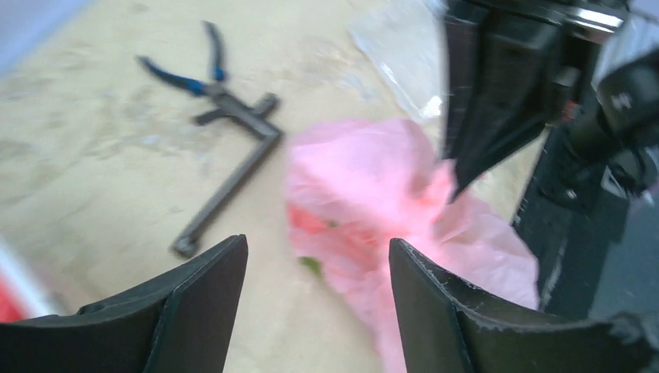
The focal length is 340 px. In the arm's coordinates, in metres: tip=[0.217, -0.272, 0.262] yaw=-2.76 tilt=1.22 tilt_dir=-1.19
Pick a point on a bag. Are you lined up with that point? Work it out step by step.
Bag: at (369, 186)
Going straight down, the gripper lands at: (322, 292)
Error right in the image ~ 0.032 m
Error up in the image ~ 0.053 m
Image right, in the arm's axes = (cos(yaw), sin(yaw)) = (cos(-2.76), sin(-2.76)) = (-0.928, -0.372)
Image up, in the arm's axes = (-sin(yaw), cos(yaw)) = (0.372, -0.928)
Move = error right * image right + error up * image up = 0.032 * (-0.928, -0.372) + 0.053 * (0.372, -0.928) = (-0.010, -0.061) m
Target = tip + move = (0.217, -0.272) + (-0.010, -0.061) = (0.207, -0.333) m
Length of the move = sqrt((-0.010)**2 + (-0.061)**2) = 0.062 m
Lined up (within 0.02 m)? 0.062 >= 0.02, so no
